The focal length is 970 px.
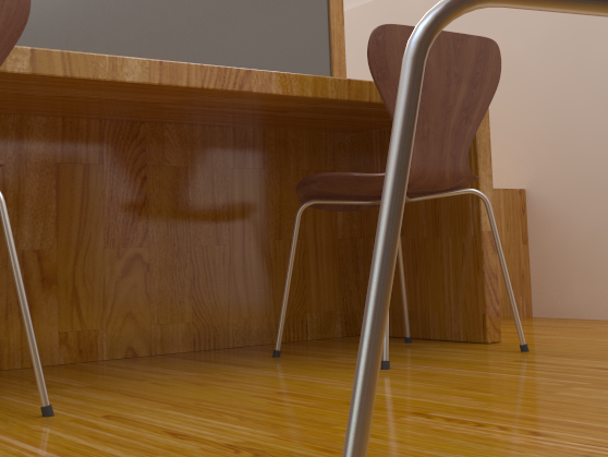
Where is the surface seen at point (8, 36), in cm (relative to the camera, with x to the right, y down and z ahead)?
(-45, -29, 143)

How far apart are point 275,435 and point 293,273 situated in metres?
1.33

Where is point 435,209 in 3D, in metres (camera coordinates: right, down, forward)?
(0.33, -0.05, 2.46)

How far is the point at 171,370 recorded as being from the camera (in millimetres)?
1981

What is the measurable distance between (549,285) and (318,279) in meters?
0.91

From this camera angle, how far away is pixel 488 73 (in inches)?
84.0

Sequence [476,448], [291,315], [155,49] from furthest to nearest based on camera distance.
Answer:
[291,315], [155,49], [476,448]

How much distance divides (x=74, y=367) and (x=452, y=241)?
96 centimetres

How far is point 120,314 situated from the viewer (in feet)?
7.35

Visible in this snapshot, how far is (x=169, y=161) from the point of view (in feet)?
7.68

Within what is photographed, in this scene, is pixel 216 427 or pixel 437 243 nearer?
pixel 216 427

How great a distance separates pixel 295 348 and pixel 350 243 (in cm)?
43

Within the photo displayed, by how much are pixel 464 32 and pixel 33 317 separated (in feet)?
6.39

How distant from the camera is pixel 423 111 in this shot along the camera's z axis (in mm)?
2014

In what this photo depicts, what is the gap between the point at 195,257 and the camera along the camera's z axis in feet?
7.79

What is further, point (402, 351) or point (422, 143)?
point (402, 351)

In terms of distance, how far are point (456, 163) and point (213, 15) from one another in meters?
0.80

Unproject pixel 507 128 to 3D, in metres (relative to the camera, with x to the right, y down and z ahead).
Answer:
(0.68, -0.34, 3.26)

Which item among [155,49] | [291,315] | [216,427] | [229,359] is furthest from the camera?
[291,315]

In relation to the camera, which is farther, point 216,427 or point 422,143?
point 422,143

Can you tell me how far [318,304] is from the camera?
8.55 ft

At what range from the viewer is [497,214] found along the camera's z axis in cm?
312

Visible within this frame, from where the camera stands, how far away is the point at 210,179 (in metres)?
2.41
